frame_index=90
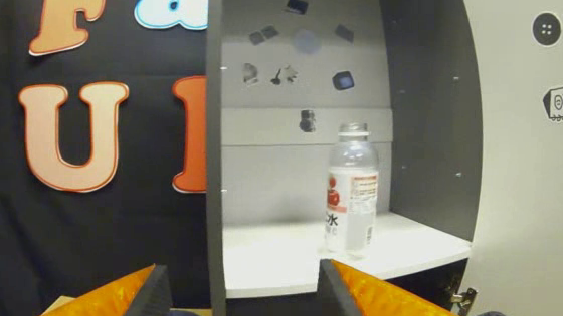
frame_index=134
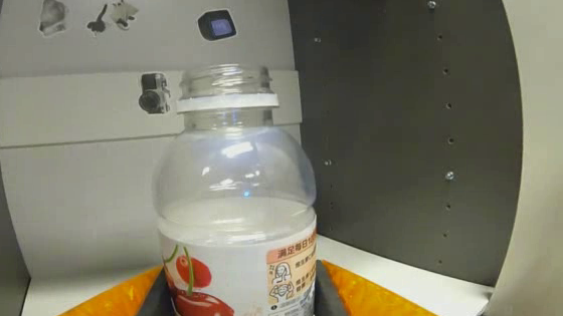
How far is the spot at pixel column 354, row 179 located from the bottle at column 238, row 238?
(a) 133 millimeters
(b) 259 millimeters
b
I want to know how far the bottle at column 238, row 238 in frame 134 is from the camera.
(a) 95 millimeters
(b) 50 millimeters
a
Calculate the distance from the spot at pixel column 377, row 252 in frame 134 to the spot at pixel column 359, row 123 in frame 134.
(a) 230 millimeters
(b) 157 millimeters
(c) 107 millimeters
b
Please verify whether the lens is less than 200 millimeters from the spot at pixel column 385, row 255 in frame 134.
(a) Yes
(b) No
b
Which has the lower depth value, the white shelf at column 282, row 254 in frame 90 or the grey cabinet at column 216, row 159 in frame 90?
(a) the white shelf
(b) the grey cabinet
b
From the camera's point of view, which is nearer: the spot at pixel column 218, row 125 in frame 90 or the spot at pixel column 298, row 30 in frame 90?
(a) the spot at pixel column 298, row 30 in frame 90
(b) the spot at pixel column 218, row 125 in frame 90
b
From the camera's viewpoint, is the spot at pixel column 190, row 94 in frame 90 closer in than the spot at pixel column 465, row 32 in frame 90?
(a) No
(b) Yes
a
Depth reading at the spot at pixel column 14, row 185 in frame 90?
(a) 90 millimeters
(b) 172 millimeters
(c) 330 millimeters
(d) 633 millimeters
d
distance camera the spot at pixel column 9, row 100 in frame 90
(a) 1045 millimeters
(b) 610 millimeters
b
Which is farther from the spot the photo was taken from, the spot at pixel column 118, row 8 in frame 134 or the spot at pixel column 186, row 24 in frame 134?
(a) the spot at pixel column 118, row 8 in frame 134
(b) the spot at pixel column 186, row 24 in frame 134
b
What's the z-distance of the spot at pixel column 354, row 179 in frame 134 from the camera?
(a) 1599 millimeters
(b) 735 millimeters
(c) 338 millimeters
c
